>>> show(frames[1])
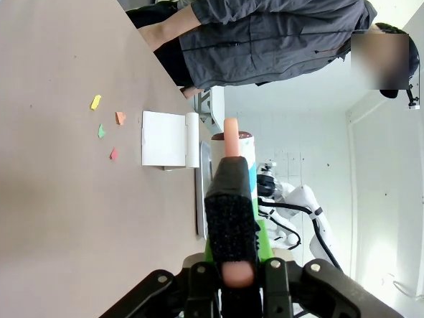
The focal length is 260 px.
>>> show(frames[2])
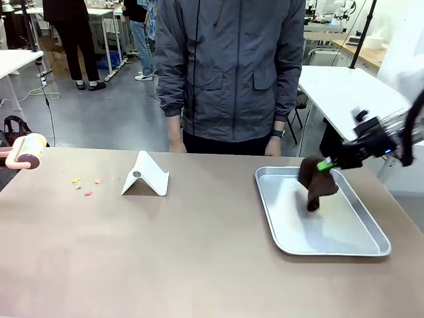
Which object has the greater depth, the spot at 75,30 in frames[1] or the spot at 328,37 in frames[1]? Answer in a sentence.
Of the spot at 75,30 in frames[1] and the spot at 328,37 in frames[1], the one sitting further away is the spot at 328,37 in frames[1].
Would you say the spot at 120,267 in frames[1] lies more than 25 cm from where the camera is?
Yes
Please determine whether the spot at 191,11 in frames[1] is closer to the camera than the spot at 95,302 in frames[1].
No
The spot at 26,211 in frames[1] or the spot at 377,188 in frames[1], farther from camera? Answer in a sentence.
Of the spot at 26,211 in frames[1] and the spot at 377,188 in frames[1], the one farther from the camera is the spot at 377,188 in frames[1].
